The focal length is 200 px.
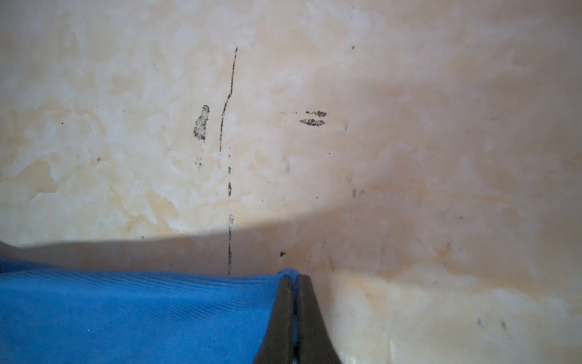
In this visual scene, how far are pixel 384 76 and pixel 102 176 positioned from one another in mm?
203

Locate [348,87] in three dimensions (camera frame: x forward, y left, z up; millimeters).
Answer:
(122, -33, 50)

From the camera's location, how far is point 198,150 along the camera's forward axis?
13.7 cm

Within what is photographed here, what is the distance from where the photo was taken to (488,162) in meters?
0.108

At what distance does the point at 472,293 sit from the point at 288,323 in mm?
105

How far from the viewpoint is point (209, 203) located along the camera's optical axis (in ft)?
0.441

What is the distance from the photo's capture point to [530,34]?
10.7 centimetres

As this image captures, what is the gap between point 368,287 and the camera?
0.381 ft

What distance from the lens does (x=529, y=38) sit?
107 mm

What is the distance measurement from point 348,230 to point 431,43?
11.0 cm

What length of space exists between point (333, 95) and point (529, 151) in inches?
4.14

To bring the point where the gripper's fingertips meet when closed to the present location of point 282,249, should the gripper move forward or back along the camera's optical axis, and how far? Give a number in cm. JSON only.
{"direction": "forward", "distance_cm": 3.1}

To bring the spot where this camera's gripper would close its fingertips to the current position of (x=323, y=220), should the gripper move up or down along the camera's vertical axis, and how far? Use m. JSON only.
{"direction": "up", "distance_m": 0.026}

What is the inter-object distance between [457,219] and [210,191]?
0.477ft

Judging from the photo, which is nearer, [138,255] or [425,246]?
[425,246]

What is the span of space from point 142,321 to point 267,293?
9.2cm

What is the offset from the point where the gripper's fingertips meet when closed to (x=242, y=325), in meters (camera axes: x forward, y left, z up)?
(0.031, 0.031, -0.035)

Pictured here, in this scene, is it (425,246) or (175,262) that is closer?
(425,246)

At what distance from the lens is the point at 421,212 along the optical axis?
0.113 m

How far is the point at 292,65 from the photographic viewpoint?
129 mm

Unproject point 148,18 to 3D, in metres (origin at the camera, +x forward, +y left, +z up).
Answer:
(0.148, 0.106, 0.108)

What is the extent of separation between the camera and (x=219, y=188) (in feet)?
0.439

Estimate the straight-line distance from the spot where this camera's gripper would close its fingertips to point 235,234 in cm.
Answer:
5.3

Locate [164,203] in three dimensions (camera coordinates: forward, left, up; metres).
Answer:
(0.140, 0.089, -0.016)

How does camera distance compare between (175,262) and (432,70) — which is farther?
(175,262)
